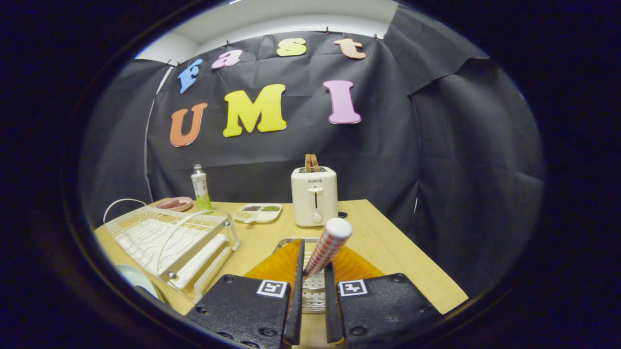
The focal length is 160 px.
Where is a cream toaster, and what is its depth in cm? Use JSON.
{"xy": [313, 184], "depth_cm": 38.5}
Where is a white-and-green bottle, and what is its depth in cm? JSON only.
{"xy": [199, 177], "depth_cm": 46.2}
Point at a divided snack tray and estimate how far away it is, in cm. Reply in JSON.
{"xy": [255, 212], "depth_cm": 50.0}
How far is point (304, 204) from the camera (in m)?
0.396
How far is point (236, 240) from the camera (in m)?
0.305
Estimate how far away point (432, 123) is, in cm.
55.0
